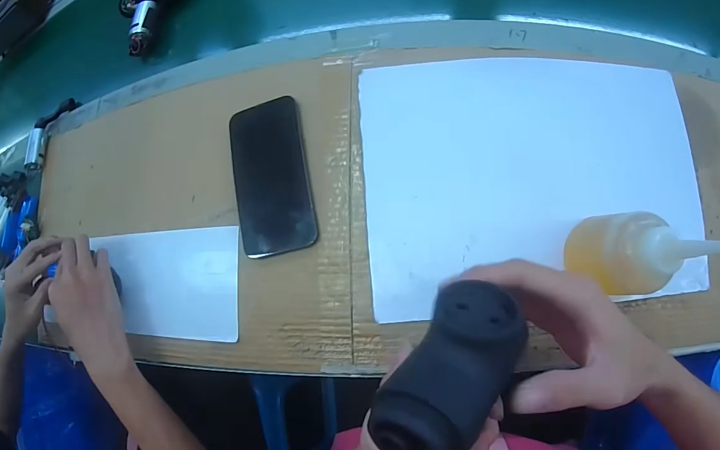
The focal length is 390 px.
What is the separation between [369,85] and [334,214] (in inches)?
4.91

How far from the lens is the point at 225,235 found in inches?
13.76

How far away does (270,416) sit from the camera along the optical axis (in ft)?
1.94

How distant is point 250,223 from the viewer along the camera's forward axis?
1.120 ft

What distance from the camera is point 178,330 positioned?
1.125 ft

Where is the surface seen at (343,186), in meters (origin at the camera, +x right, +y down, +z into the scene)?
(-0.015, -0.034, 0.338)

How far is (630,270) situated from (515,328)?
0.372 ft

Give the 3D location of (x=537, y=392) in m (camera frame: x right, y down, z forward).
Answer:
(0.083, 0.078, 0.157)

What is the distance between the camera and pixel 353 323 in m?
0.32

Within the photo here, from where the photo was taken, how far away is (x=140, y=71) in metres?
0.45

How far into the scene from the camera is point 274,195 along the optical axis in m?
0.34

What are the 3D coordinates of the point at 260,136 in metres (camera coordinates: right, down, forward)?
(-0.093, -0.084, 0.350)

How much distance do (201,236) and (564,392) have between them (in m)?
0.33

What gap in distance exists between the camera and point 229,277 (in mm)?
343

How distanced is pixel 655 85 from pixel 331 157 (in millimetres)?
335

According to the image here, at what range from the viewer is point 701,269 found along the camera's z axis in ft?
0.85

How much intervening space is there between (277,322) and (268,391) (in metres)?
0.34
